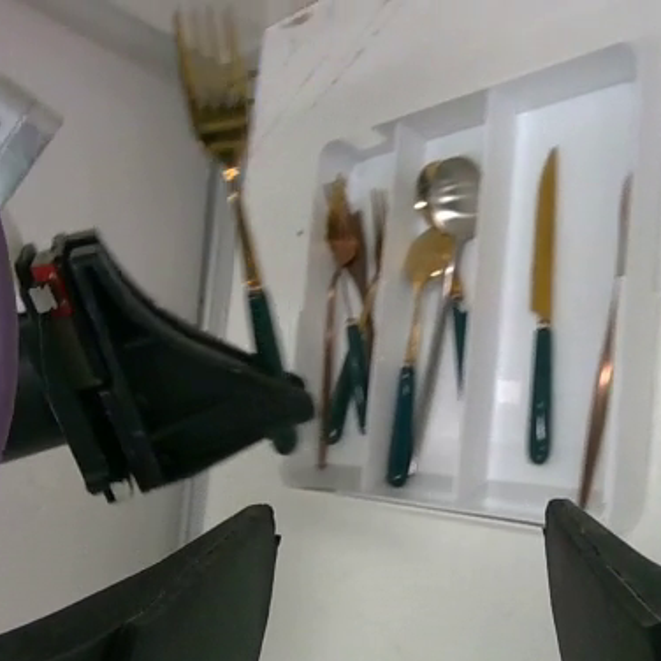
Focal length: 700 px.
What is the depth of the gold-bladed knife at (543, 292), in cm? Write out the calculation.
Physical span ≈ 19.0 cm
Edges: (538, 463), (547, 157)
Span in pixels = sqrt((547 - 538)^2 + (463 - 157)^2) = 306 px
Distance from the camera = focal length * physical span / span in pixels = 700 * 19.0 / 306 = 43.5 cm
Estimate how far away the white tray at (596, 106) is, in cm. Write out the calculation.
Physical span ≈ 26.6 cm
Edges: (462, 509), (502, 84)
Span in pixels = sqrt((502 - 462)^2 + (509 - 84)^2) = 427 px
Distance from the camera = focal length * physical span / span in pixels = 700 * 26.6 / 427 = 43.6 cm
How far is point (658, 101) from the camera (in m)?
0.38
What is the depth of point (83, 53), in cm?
68.1
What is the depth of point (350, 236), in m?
0.52
